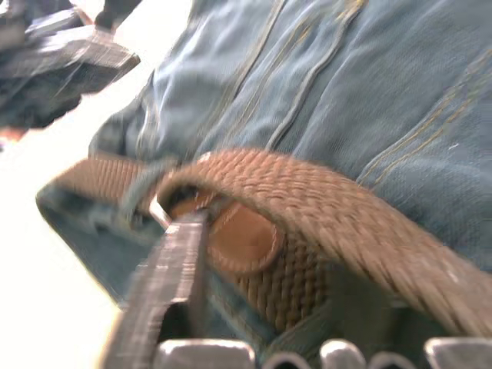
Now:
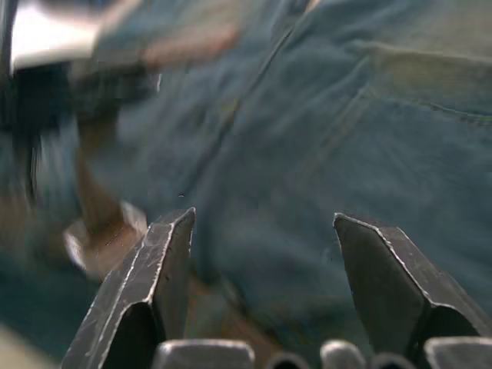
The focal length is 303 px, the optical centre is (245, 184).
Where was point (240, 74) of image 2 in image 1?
out of view
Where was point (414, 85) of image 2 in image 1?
out of view
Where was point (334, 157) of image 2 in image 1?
out of view
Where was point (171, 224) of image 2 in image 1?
on the gripper
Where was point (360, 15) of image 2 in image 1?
out of view
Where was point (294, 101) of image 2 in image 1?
out of view
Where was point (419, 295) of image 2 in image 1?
on the gripper
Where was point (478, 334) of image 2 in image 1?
on the gripper
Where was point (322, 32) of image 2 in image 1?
out of view
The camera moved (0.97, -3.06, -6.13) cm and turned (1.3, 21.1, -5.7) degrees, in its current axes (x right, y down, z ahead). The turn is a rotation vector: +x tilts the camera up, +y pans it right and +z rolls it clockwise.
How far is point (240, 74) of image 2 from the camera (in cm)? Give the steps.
Same point in image 1: out of view, so can't triangulate
Depth ≈ 27.5 cm
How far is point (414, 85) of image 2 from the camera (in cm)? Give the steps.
Same point in image 1: out of view, so can't triangulate
Depth ≈ 21.8 cm
